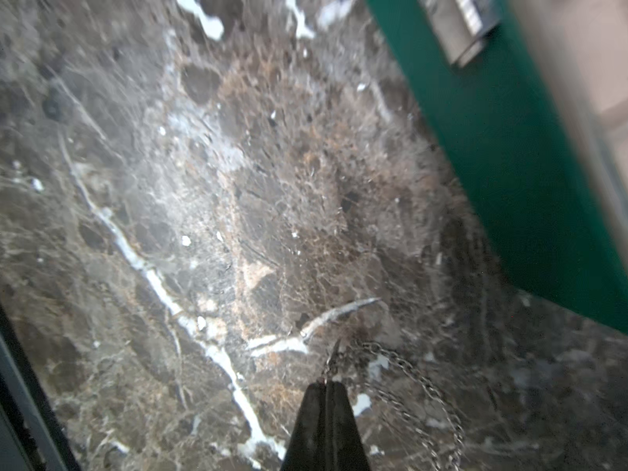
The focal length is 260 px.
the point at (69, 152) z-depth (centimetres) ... 12.8
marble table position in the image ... (193, 204)
